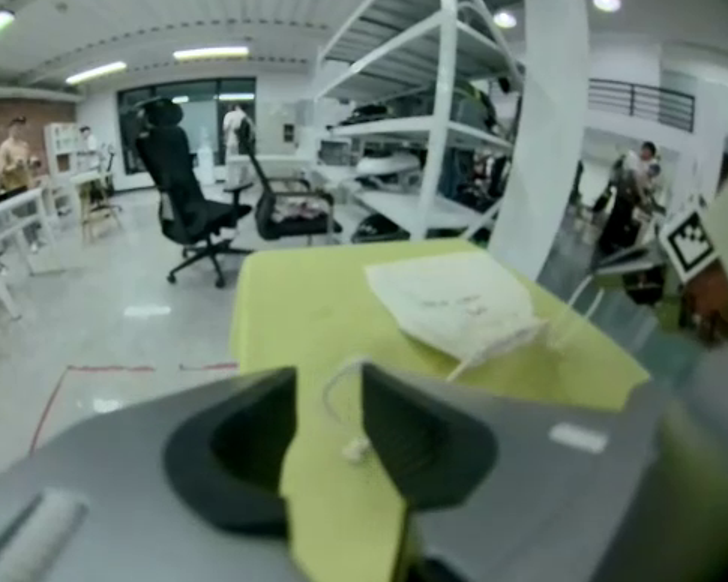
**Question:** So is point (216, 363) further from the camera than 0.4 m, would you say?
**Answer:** Yes

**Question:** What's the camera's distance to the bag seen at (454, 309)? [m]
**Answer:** 0.353 m

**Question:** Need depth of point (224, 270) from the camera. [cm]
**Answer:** 143.6 cm

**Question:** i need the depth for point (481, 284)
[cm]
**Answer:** 42.4 cm

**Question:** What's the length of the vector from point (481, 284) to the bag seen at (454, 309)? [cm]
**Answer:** 11.8 cm

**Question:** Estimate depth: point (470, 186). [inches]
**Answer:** 59.2 in

